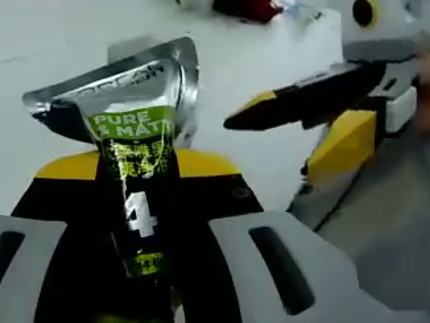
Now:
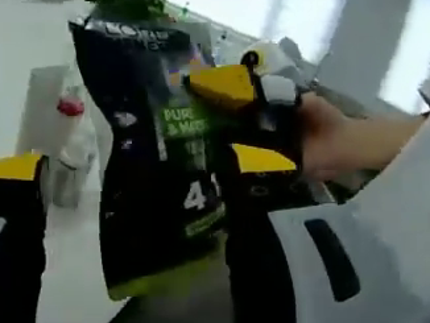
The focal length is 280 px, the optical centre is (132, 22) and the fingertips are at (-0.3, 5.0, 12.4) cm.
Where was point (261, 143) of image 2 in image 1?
[376, 106]
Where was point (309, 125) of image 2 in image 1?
[427, 79]
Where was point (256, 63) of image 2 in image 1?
[370, 12]
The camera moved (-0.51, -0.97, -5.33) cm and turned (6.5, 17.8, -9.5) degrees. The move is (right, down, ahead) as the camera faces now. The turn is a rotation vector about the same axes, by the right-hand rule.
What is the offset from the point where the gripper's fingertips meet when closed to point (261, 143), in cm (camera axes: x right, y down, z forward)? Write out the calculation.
Match in image 1: (376, 106)
Lens distortion: too large to triangulate
Estimated depth ≈ 18.2 cm
Right of the camera ≈ 9.8 cm
Down from the camera ≈ 9.2 cm
From the fingertips = (right, down, depth) - fingertips = (9.8, 9.2, 18.2) - (-0.3, 5.0, 12.4) = (10.1, 4.2, 5.8) cm
Between the fingers? no
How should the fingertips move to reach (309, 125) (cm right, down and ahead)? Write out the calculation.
Match in image 1: (427, 79)
Lens distortion: too large to triangulate
Estimated depth ≈ 21.1 cm
Right of the camera ≈ 16.6 cm
Down from the camera ≈ 9.8 cm
From the fingertips = (right, down, depth) - fingertips = (16.6, 9.8, 21.1) - (-0.3, 5.0, 12.4) = (16.9, 4.8, 8.7) cm
Between the fingers? no
